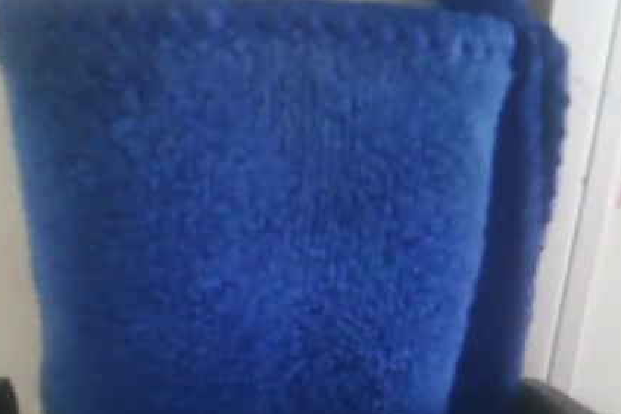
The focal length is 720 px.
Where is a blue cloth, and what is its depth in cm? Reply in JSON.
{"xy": [287, 193], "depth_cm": 8.7}
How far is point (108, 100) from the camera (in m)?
0.084
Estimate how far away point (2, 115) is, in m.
0.124
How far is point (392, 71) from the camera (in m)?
0.084
